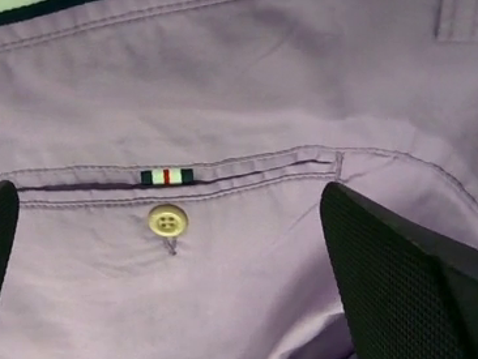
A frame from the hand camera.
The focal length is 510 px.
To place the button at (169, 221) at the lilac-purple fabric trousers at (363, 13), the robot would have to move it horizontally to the right in the image.
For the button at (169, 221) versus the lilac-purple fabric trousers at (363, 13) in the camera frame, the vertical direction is down.
